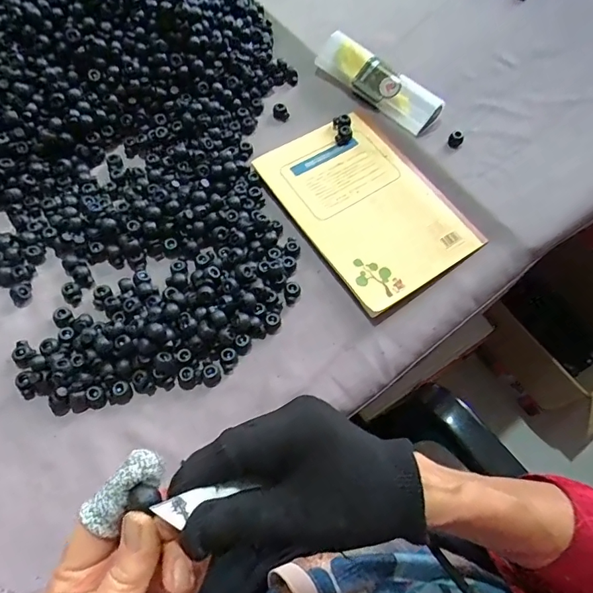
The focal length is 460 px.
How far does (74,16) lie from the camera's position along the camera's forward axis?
0.471 m

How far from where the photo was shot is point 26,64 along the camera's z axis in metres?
0.455

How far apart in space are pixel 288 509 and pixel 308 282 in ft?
0.809

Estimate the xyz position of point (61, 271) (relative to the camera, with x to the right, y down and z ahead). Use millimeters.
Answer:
(-215, -23, 424)

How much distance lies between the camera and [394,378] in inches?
15.94

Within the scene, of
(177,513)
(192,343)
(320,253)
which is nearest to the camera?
(177,513)

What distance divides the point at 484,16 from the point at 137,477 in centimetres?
62.1

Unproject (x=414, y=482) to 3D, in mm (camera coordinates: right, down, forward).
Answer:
(60, 94, 233)

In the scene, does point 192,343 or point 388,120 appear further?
point 388,120

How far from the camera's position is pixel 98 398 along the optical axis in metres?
0.371

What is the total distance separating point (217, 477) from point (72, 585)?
8.1 centimetres

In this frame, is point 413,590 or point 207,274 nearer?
point 413,590

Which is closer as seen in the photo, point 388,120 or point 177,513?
point 177,513

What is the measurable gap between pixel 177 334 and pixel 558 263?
0.838m

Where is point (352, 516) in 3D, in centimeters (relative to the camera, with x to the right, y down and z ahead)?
(2.7, 10.5, 22.0)

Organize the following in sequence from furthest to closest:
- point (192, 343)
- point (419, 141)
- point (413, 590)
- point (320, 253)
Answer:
point (419, 141) → point (320, 253) → point (192, 343) → point (413, 590)

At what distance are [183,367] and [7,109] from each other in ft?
1.000

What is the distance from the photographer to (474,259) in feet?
1.450

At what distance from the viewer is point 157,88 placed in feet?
1.621

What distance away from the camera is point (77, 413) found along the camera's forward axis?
37.1 centimetres

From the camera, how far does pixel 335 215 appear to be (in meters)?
0.457

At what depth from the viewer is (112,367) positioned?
0.378 m

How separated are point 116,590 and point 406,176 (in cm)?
42.2
